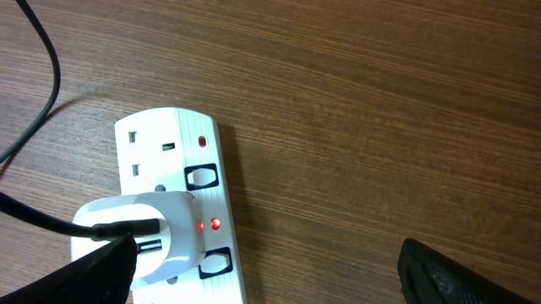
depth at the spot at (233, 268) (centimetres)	17.2
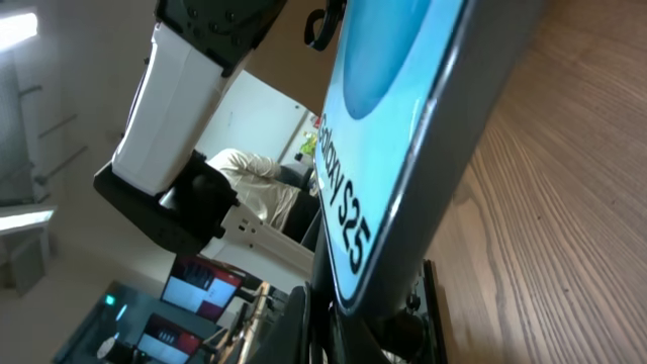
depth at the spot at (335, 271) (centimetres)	6.2
